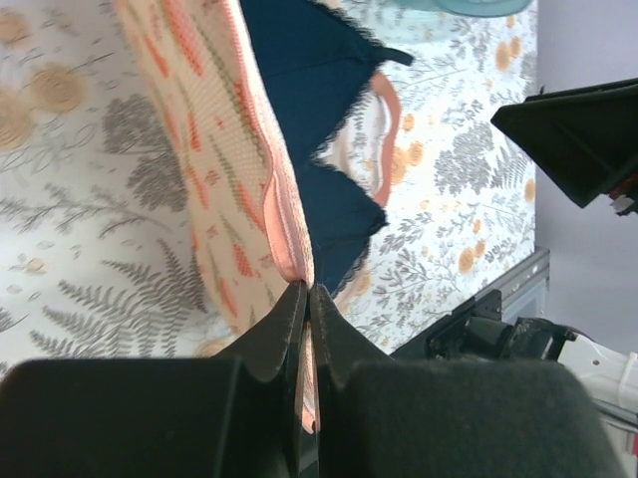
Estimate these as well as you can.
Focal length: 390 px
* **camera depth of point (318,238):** 34.8 cm
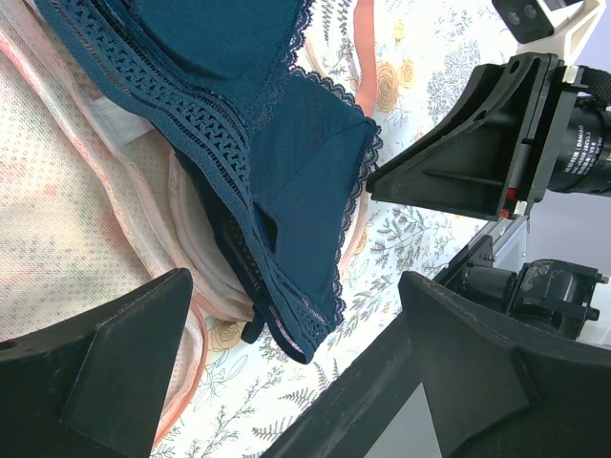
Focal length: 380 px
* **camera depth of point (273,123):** 20.6 cm
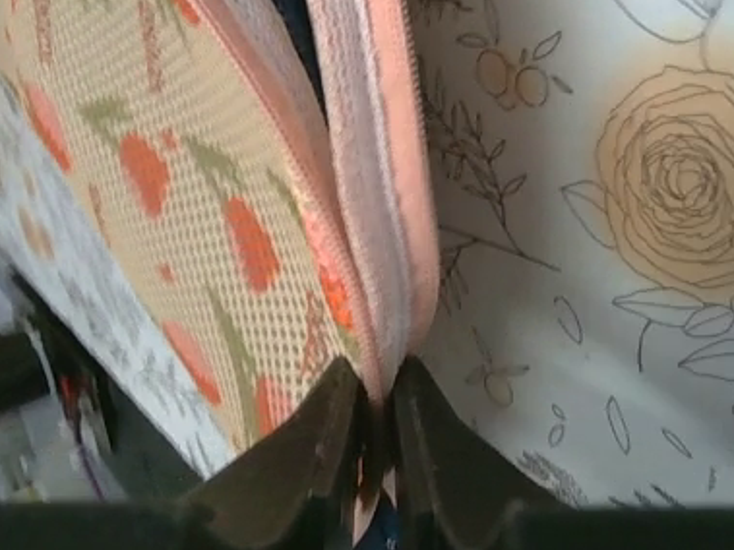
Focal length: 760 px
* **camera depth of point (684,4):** 12.0 cm
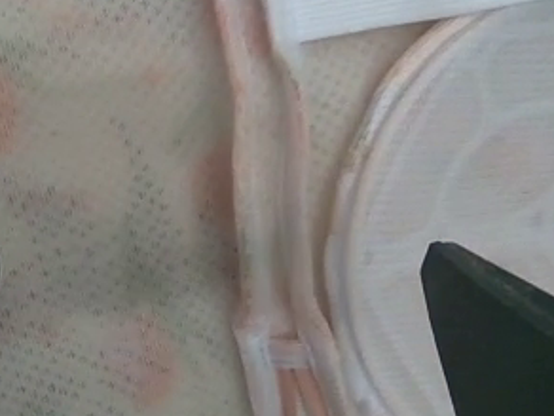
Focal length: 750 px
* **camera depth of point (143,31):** 18.9 cm
